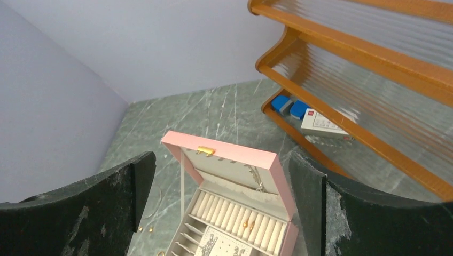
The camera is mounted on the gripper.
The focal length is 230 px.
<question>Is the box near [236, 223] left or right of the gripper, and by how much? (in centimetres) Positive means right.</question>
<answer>1.8</answer>
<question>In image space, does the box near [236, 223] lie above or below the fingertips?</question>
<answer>below</answer>
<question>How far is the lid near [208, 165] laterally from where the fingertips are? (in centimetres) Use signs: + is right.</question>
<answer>-4.1</answer>
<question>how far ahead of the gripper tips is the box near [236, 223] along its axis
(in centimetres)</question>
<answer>7.2</answer>
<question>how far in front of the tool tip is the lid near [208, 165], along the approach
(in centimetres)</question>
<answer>16.7</answer>
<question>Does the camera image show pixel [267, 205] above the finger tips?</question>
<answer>no</answer>
